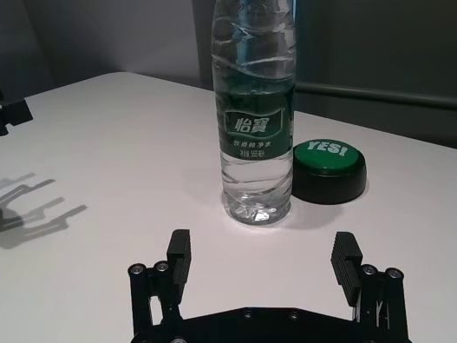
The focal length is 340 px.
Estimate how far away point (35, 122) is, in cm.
57.1
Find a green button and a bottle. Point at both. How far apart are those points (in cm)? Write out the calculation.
Green button: pixel (327, 155), depth ≈ 34.5 cm
Bottle: pixel (253, 31), depth ≈ 22.8 cm
Offset in the image plane ≈ 10.5 cm
Depth offset = 34.5 - 22.8 = 11.7 cm
Distance = sqrt(offset in the image plane^2 + depth offset^2) = sqrt(10.5^2 + 11.7^2) = 15.7 cm
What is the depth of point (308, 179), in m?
0.332
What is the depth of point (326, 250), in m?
0.285
